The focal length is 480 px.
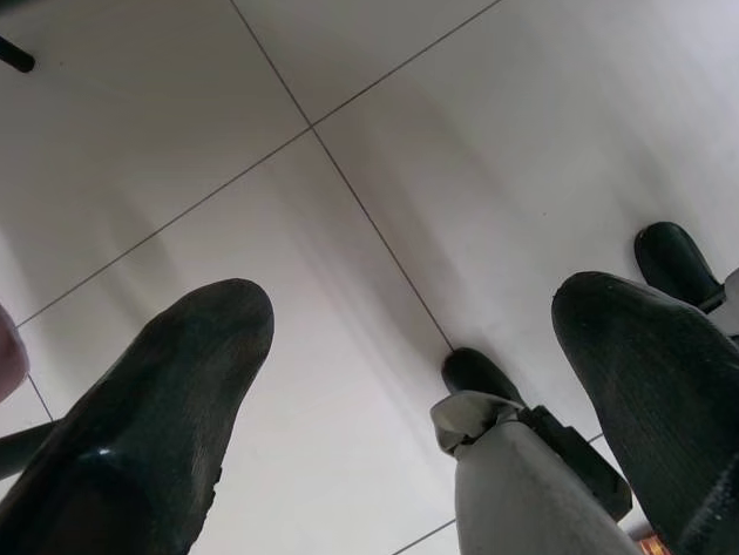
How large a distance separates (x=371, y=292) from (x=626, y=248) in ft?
1.082

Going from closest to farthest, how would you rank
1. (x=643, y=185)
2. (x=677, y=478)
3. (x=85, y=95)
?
1. (x=677, y=478)
2. (x=643, y=185)
3. (x=85, y=95)

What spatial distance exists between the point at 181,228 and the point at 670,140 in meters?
0.671

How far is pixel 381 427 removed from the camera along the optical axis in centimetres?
62.3

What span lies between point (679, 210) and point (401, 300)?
1.211 feet

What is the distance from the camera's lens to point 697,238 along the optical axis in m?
0.590

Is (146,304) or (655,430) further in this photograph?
(146,304)

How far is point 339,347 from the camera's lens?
638 millimetres

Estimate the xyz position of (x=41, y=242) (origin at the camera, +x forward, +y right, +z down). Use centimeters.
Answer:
(76.9, -52.3, -5.6)

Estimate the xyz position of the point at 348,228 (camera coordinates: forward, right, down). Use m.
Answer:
(0.649, -0.026, -0.066)

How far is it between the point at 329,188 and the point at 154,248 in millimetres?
274

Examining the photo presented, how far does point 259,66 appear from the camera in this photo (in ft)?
2.274

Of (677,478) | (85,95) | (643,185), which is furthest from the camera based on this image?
(85,95)

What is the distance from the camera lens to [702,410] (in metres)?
0.060

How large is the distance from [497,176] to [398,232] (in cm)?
15.1

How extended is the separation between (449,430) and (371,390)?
1.074 feet

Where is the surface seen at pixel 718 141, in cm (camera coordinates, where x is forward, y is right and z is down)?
(59.9, 44.3, -17.3)

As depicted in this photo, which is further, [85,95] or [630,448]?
[85,95]

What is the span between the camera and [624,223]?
603 millimetres

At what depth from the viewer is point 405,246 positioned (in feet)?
2.092

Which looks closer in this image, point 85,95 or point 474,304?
point 474,304

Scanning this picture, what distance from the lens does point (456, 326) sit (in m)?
0.619

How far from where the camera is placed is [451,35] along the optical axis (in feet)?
2.143
